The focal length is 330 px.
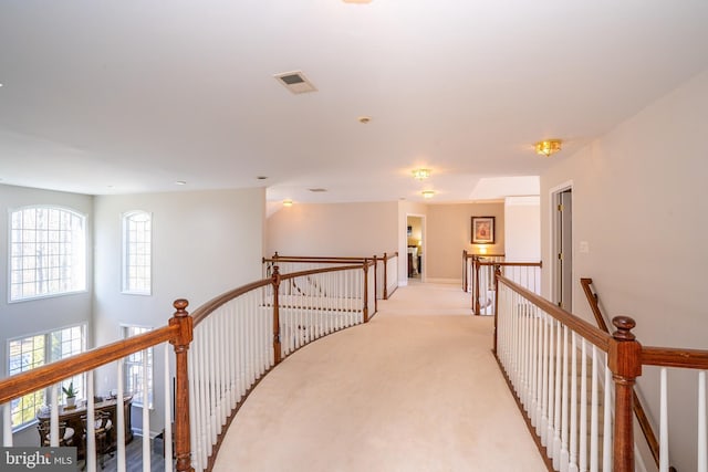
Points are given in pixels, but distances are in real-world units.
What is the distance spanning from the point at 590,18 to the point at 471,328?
4.22 m

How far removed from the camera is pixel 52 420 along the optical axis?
1.15 m

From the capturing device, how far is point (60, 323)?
731 centimetres

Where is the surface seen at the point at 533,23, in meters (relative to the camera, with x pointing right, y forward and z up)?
(0.89, 1.64, 1.05)

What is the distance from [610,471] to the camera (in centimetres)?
155

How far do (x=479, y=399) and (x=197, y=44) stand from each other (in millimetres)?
3355

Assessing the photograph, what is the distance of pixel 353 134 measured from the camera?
3348 millimetres

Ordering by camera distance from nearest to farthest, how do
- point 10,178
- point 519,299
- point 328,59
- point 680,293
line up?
1. point 328,59
2. point 680,293
3. point 519,299
4. point 10,178

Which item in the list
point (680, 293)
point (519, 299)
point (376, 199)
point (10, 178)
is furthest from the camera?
point (376, 199)

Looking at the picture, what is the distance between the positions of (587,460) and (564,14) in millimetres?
2722

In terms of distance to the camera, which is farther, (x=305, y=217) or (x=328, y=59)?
(x=305, y=217)

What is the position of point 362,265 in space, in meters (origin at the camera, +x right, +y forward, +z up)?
(0.14, 5.45, -0.49)

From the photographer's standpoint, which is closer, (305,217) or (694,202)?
(694,202)

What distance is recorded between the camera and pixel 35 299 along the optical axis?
6.84 meters

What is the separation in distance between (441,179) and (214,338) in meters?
4.69

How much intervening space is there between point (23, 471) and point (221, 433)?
1.54 metres

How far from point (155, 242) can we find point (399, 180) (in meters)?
5.63

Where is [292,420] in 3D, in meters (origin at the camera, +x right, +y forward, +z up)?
(-0.50, 2.71, -1.50)

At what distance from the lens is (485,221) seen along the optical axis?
9695 millimetres

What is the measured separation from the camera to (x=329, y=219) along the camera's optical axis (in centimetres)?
950

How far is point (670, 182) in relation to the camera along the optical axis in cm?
245

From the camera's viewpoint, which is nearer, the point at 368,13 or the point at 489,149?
the point at 368,13

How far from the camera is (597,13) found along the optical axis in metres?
1.57
